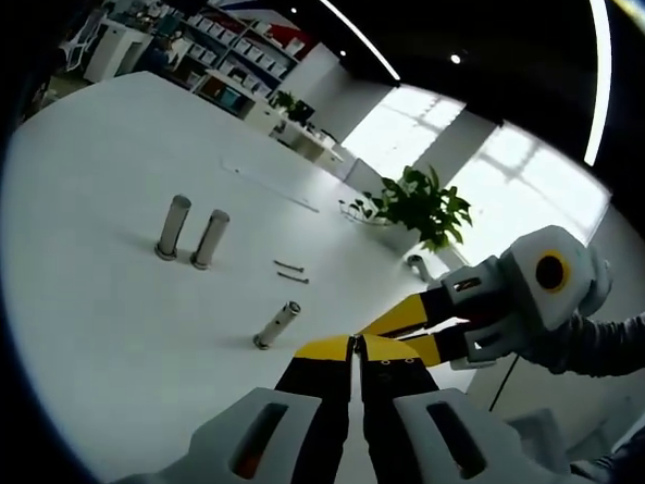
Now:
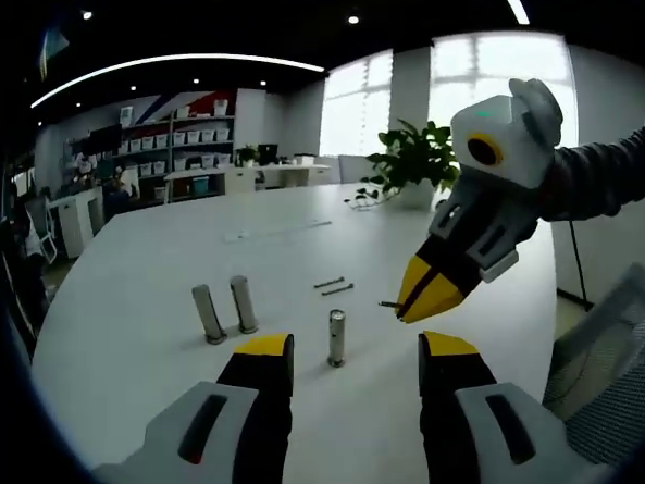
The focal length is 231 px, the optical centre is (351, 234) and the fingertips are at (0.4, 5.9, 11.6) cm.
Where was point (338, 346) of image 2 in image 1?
[273, 333]
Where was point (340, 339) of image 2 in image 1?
[280, 329]
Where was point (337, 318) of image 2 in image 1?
[293, 312]
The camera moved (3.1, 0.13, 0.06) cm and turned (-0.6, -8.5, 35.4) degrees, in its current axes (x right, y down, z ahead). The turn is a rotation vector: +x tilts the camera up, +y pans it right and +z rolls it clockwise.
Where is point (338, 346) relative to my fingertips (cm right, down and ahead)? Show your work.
In image 1: (273, 333)
Lens distortion: large, but it mostly cancels out here
With the camera's turn undone = (273, 333) rotated by (0.6, 8.5, -35.4) degrees = (376, 345)
Parallax in x = 376 - 338 = 38 px
Pixels from centre = 376 - 351 = 25 px
Depth = (focal length * move right - pixels from centre * move ahead) / parallax = (231 * 3.1 - 25 * 0.06) / 38 = (716.1 - 1.5) / 38 = 714.6 / 38 = 18.8 cm
Right of the camera ≈ -1.2 cm
Down from the camera ≈ 10.0 cm
Offset = (right, down, depth) - fingertips = (-1.2, 10.0, 18.8) - (0.4, 5.9, 11.6) = (-1.6, 4.1, 7.2) cm
If I closed now, would that point be between the fingertips? no
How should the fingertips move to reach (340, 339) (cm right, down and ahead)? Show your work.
In image 1: (280, 329)
Lens distortion: small
With the camera's turn undone = (280, 329) rotated by (0.6, 8.5, -35.4) degrees = (380, 338)
Parallax in x = 380 - 340 = 40 px
Pixels from centre = 380 - 351 = 29 px
Depth = (focal length * move right - pixels from centre * move ahead) / parallax = (231 * 3.1 - 29 * 0.06) / 40 = (716.1 - 1.74) / 40 = 714.36 / 40 = 17.9 cm
Right of the camera ≈ -0.9 cm
Down from the camera ≈ 8.8 cm
Offset = (right, down, depth) - fingertips = (-0.9, 8.8, 17.9) - (0.4, 5.9, 11.6) = (-1.3, 2.9, 6.3) cm
If I closed now, would that point be between the fingertips? no
